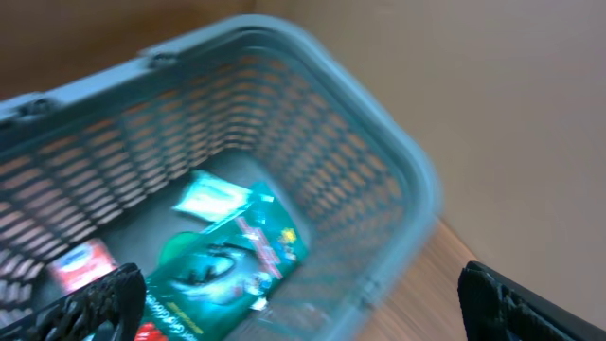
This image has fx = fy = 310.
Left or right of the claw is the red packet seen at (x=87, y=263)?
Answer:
The red packet seen at (x=87, y=263) lies to the gripper's left.
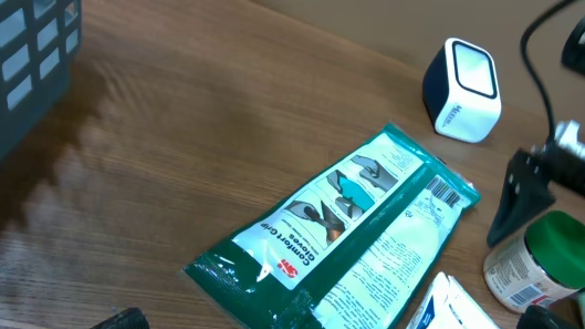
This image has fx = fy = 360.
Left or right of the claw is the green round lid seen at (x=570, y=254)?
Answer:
The green round lid seen at (x=570, y=254) lies to the gripper's right.
